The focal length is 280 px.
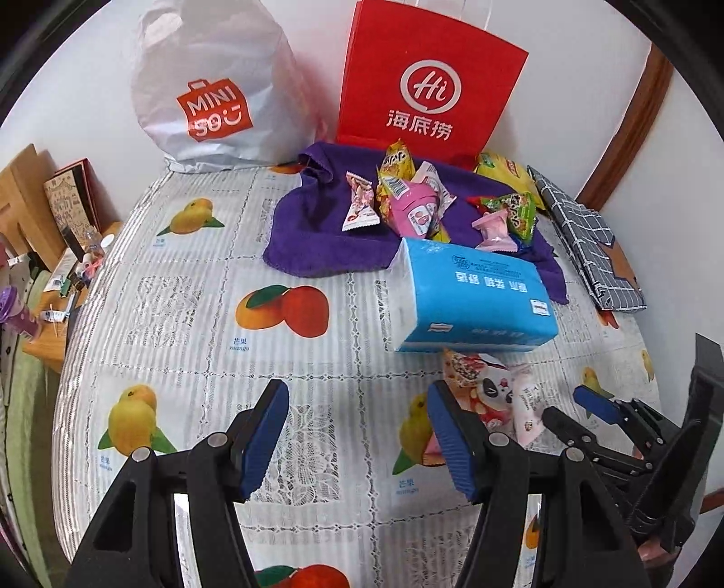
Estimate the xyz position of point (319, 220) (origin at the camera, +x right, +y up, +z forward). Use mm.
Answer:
(-42, 103, 293)

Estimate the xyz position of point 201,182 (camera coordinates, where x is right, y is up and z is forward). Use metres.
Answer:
(-0.221, 0.187, 0.317)

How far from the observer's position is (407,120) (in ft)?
1.048

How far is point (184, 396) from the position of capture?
18.3cm

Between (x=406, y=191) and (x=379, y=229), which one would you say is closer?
(x=406, y=191)

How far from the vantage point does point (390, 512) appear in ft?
0.536

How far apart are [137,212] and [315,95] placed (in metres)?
0.339

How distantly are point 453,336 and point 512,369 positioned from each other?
92 mm

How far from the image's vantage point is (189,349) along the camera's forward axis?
0.203 m

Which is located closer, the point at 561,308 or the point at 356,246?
the point at 356,246

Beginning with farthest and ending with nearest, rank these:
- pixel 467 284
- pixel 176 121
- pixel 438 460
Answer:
pixel 176 121 → pixel 467 284 → pixel 438 460

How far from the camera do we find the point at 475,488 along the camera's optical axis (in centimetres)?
6.0

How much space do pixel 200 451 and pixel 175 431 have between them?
14.5 cm

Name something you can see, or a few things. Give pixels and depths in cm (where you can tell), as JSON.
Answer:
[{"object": "rumpled purple cloth", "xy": [312, 226]}, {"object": "red paper shopping bag", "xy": [430, 86], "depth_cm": 26.9}, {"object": "white plastic carrier bag", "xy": [213, 91]}]

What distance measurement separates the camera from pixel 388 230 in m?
0.290

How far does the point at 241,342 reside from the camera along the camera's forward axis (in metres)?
0.216

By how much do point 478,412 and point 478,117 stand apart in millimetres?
387

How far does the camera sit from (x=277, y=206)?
0.257 meters
